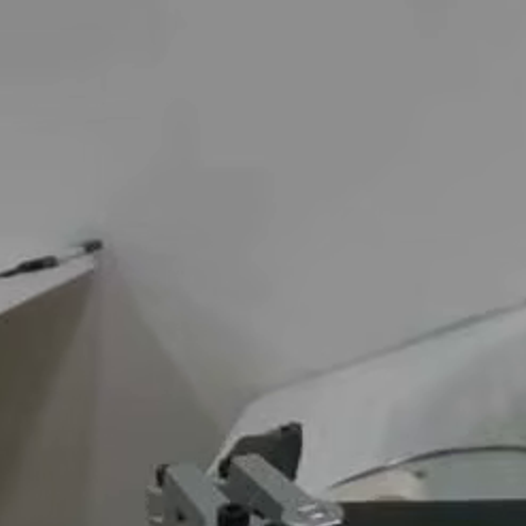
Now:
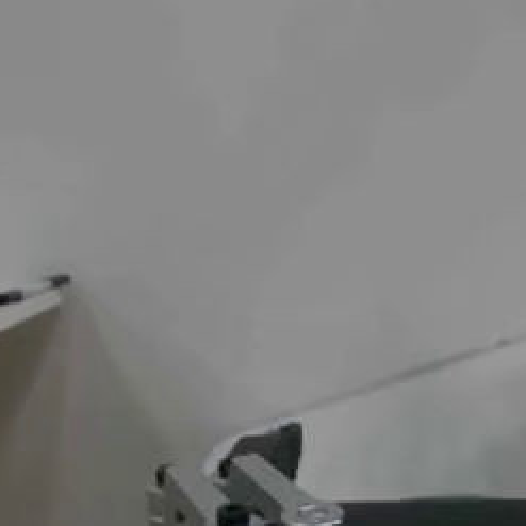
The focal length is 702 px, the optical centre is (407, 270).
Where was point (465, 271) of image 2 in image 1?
[490, 229]
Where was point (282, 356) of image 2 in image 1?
[310, 317]
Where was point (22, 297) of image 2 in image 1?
[56, 262]
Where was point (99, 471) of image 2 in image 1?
[135, 431]
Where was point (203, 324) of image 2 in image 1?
[232, 287]
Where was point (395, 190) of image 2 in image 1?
[419, 149]
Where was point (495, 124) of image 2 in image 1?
[519, 80]
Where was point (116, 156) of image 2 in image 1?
[141, 121]
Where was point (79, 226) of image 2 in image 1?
[108, 192]
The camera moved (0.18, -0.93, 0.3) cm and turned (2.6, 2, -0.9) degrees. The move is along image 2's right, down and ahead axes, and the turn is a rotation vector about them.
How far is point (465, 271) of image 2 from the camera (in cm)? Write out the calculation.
In image 1: (490, 229)
Lens distortion: small
Corrected for the turn = (490, 229) rotated by (-2.6, -2, 0.9) degrees = (466, 262)
Disparity in y = 262 - 271 = -9 px, too small to triangulate
Depth ≈ 73.0 cm
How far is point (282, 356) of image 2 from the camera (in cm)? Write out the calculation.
In image 1: (310, 317)
Lens distortion: small
Corrected for the turn = (310, 317) rotated by (-2.6, -2, 0.9) degrees = (283, 348)
Disparity in y = 348 - 356 = -8 px, too small to triangulate
Depth ≈ 75.4 cm
